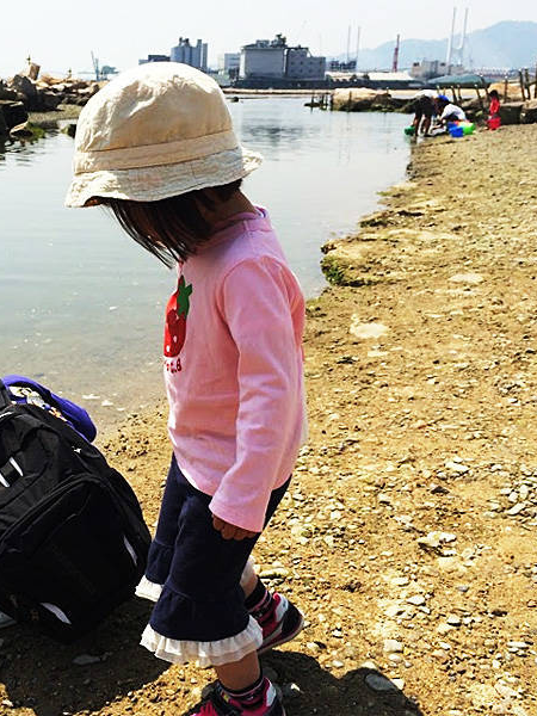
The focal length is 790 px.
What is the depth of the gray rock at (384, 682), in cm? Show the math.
Endpoints: (365, 676), (399, 690)
Real span ≈ 11.0 cm
Span in the image = √((399 − 365)² + (690 − 676)²) = 37 px
Depth = focal length × real span ÷ span in the image = 790 × 11.0 ÷ 37 = 234.9 cm
